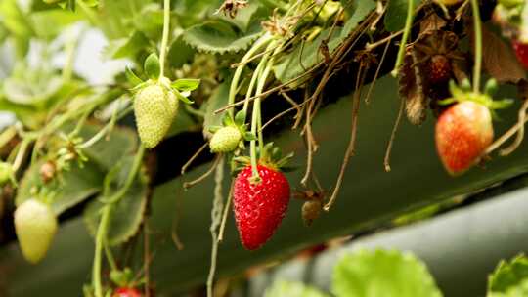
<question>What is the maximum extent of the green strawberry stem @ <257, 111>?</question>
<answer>Around 56 millimeters, longest side.</answer>
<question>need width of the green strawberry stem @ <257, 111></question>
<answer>Around 3 millimeters across.</answer>
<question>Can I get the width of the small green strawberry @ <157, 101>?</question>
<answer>24 millimeters or so.</answer>
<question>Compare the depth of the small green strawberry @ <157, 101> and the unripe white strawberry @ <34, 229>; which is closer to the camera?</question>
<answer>It's the small green strawberry.</answer>
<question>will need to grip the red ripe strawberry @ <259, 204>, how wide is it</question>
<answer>Just about 22 millimeters.</answer>
